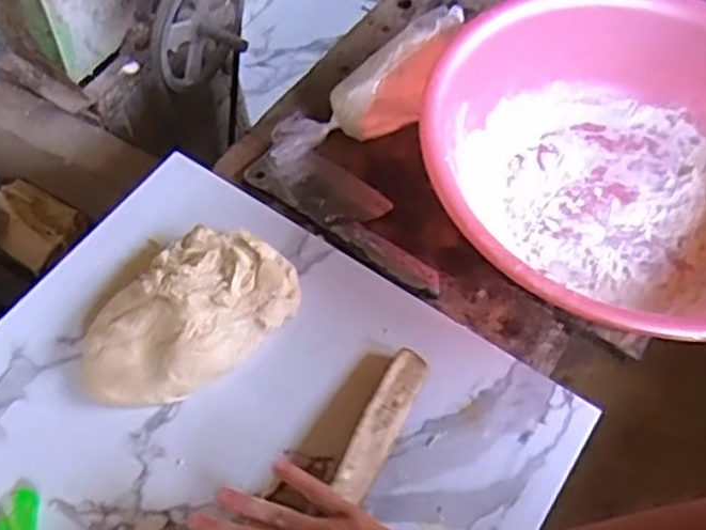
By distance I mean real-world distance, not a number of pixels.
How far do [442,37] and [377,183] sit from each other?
17.2cm

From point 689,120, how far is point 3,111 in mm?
922

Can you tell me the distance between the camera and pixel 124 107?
1.10 metres

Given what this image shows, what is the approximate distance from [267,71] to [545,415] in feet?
5.12

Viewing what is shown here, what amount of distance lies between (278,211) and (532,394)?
1.019ft

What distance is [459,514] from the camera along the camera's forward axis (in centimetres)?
61.6

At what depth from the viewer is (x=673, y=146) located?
853mm

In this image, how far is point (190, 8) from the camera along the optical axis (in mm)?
1072

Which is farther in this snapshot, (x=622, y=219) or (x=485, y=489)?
(x=622, y=219)

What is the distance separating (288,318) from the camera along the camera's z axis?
2.259ft

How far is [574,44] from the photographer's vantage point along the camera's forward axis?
0.83 metres

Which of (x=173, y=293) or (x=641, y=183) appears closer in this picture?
(x=173, y=293)

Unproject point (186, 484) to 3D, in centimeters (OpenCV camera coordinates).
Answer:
(-13.9, 18.3, 62.5)

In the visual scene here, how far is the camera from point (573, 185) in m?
0.82

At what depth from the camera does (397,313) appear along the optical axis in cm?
71.7

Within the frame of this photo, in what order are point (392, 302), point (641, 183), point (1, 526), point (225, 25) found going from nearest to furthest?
point (1, 526)
point (392, 302)
point (641, 183)
point (225, 25)

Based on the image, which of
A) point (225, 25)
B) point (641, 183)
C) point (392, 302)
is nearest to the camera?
point (392, 302)

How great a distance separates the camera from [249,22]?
205.3 centimetres

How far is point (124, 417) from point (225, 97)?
81.7 cm

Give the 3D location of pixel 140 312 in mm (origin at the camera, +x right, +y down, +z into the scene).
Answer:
(-184, 41, 648)

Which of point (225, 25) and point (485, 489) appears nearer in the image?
point (485, 489)

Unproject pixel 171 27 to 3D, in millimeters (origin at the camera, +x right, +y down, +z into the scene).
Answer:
(-255, -334, 1049)

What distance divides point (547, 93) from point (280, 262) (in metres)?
0.39
